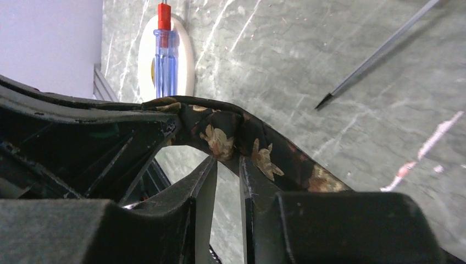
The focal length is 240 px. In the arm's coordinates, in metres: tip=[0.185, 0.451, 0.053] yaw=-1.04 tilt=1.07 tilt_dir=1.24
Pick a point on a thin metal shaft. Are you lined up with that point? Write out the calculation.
Thin metal shaft: at (372, 56)
Where the gripper would land if lowered vertically: (269, 151)
Gap right in the image ≈ 0.066 m
Gap up in the image ≈ 0.059 m
Image right, in the arm's axes = (cos(yaw), sin(yaw)) = (cos(-1.04), sin(-1.04)) = (0.506, -0.862)
Image up, in the arm's axes = (-sin(yaw), cos(yaw)) = (0.862, 0.506)
Move = gap right · image right + gap up · image up = 0.066 · (0.506, -0.862) + 0.059 · (0.862, 0.506) = (0.084, -0.027) m
New position = tip + move = (0.185, 0.451) + (0.084, -0.027) = (0.269, 0.424) m
Length of the move = √(0.084² + (-0.027)²) = 0.088 m
Lined up (within 0.02 m)? 0.088 ≥ 0.02, so no
